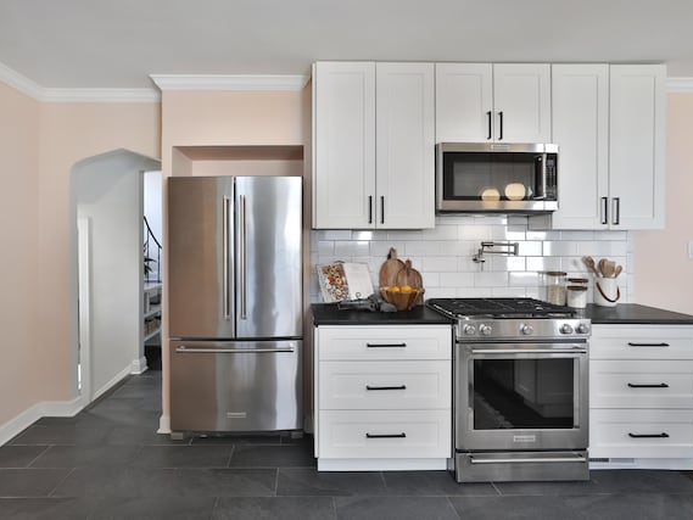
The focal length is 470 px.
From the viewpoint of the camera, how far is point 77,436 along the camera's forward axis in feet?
10.7

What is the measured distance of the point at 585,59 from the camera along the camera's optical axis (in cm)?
296

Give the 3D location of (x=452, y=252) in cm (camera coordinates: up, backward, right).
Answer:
(5, -334, 76)

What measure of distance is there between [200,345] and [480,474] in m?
1.92

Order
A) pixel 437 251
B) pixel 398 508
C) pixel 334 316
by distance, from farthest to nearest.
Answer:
pixel 437 251, pixel 334 316, pixel 398 508

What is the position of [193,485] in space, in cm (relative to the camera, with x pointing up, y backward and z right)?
(-126, -260, -86)

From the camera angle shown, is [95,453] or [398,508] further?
[95,453]

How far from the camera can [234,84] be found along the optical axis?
3.30m

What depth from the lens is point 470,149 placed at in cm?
293

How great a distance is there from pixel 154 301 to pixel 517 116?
5055 mm

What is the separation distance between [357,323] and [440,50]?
172cm

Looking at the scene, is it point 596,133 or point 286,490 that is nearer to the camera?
point 286,490

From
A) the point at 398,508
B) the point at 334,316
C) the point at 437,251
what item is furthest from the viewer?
the point at 437,251

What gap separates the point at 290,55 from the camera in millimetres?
2906

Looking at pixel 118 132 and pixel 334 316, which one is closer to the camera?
pixel 334 316

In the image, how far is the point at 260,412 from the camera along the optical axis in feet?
10.3

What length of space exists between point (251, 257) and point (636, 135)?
264 cm

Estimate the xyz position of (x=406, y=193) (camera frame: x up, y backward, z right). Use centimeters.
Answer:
(43, -298, 38)

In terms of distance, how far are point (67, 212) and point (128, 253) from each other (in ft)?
4.08

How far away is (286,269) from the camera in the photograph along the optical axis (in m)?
3.12

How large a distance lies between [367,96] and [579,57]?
53.6 inches

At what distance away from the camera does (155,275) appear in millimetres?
6933

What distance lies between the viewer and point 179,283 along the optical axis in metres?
3.14
